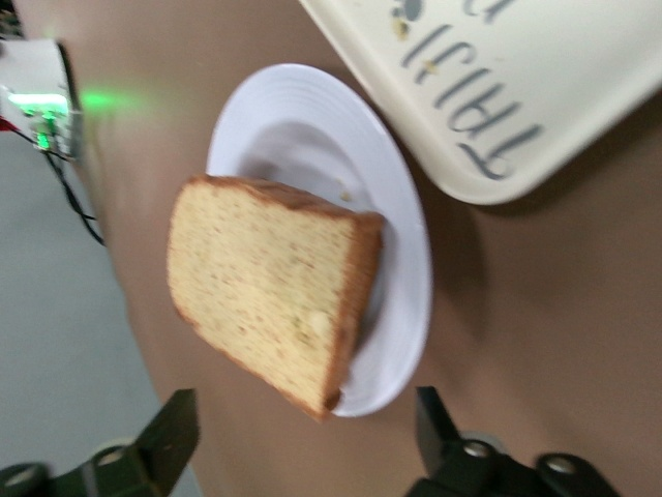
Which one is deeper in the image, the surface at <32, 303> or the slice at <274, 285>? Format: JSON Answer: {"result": "surface at <32, 303>"}
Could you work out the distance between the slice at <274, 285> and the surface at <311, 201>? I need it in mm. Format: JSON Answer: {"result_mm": 54}
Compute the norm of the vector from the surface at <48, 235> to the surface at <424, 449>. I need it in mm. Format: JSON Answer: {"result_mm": 1036}
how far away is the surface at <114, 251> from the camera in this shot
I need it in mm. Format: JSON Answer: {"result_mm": 799}
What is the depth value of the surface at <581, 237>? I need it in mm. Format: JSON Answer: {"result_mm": 163}
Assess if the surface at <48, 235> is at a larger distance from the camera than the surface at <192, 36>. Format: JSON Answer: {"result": true}
